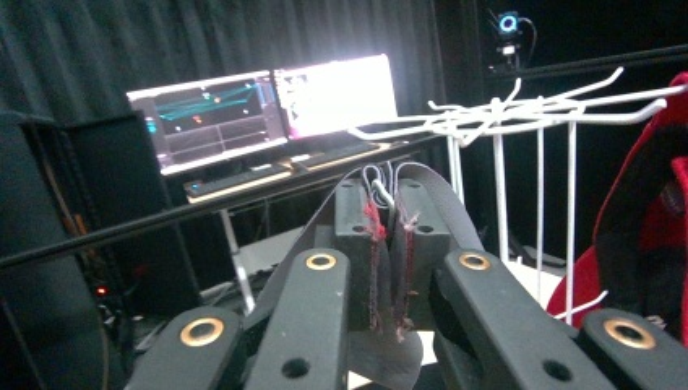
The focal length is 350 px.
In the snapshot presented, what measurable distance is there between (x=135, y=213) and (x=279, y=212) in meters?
0.79

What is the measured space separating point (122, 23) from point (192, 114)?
68.9 centimetres

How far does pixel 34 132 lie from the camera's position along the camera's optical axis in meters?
1.15

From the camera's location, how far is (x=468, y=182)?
64.54 inches

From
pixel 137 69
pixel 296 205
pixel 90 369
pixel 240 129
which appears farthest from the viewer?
pixel 296 205

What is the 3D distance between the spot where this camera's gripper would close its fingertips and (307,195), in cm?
209.6

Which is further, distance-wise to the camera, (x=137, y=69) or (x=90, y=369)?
(x=137, y=69)

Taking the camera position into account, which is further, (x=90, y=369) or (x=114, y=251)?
(x=114, y=251)

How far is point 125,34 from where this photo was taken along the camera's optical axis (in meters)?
1.71

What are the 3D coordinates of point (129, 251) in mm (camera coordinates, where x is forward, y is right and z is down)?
(1660, -1015, 267)

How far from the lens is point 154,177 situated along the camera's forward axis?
4.586ft

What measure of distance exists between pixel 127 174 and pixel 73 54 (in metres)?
0.68

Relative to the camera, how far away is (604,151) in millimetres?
1277

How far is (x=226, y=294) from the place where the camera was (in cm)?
202.9

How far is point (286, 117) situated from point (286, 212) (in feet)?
2.17

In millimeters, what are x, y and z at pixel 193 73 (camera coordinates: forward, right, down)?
(1873, -796, -647)

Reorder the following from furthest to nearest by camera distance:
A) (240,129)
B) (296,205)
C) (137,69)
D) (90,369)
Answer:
(296,205)
(137,69)
(240,129)
(90,369)

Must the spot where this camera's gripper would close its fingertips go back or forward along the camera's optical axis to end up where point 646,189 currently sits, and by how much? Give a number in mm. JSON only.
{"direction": "forward", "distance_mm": 149}

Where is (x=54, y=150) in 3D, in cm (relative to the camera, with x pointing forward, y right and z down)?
(155.5, -128.6, -19.9)

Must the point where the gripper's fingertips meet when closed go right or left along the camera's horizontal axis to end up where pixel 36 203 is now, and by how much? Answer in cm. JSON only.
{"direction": "left", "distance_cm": 98.6}

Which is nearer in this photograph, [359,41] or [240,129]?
[240,129]

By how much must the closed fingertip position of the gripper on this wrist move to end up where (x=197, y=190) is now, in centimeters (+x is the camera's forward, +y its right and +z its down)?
(129.8, -59.5, -2.2)

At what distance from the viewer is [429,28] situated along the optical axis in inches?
98.73

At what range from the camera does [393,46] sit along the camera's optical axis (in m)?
2.39

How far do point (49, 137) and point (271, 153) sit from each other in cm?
96.7

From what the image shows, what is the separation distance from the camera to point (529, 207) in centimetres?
160.7

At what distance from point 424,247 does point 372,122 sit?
1.81m
